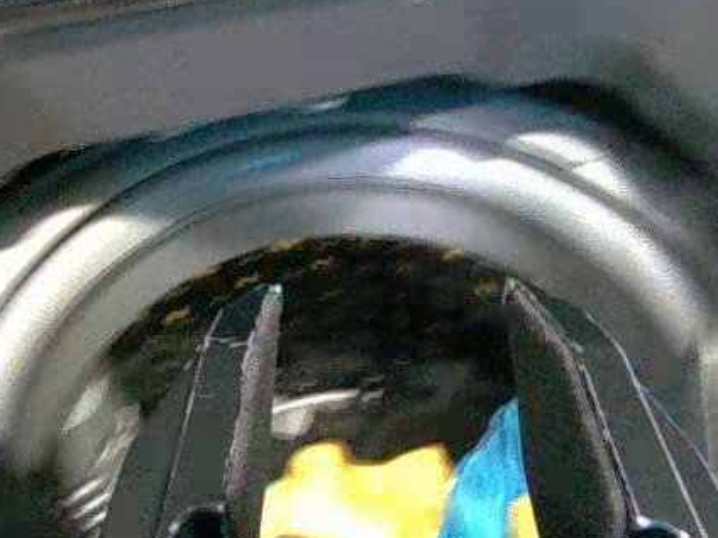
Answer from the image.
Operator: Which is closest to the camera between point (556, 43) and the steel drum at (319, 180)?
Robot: Between point (556, 43) and the steel drum at (319, 180), the one more in the foreground is point (556, 43).
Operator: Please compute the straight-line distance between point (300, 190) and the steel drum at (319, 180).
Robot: The Euclidean distance from point (300, 190) to the steel drum at (319, 180) measures 1.4cm.
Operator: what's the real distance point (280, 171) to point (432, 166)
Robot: The real-world distance between point (280, 171) and point (432, 166) is approximately 9.2cm.
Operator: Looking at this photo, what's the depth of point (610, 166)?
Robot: Looking through the camera, point (610, 166) is about 37.7cm away.
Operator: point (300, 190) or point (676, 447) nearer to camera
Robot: Weighing point (300, 190) against point (676, 447) for camera distance, the nearer is point (676, 447).
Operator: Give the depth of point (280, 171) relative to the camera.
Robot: From where the picture was taken, point (280, 171) is about 40.8cm away.
